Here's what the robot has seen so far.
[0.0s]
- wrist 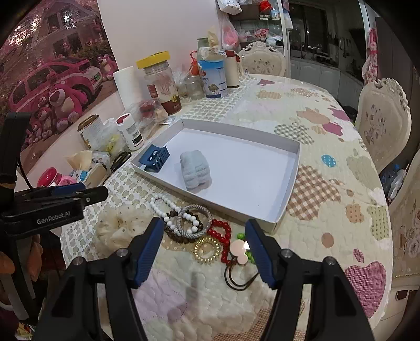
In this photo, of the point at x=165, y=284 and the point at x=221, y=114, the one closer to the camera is the point at x=165, y=284.
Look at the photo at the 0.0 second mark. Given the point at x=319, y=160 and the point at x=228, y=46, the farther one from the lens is the point at x=228, y=46.
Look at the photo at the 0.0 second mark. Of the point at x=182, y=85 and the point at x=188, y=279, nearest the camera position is the point at x=188, y=279.
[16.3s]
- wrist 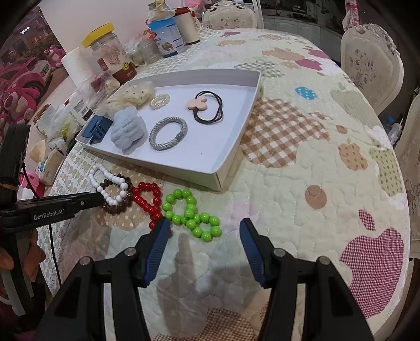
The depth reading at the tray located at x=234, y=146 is 147 mm.
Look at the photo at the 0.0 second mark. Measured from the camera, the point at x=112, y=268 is 61 mm away.
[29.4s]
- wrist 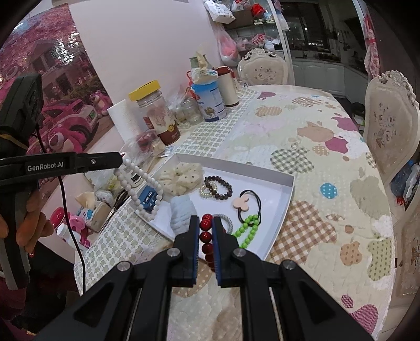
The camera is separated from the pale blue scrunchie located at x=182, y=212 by 287 mm.
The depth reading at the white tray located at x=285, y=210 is 255 mm.
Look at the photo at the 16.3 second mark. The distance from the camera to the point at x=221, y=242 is 136 mm.
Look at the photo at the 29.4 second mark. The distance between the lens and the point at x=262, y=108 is 594 mm.
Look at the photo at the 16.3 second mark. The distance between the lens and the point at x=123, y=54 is 382 mm.
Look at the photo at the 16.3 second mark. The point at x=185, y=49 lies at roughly 475 mm from the camera.
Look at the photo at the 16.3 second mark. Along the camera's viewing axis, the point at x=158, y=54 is 483 mm out.
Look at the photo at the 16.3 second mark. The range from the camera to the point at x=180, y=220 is 152 mm.
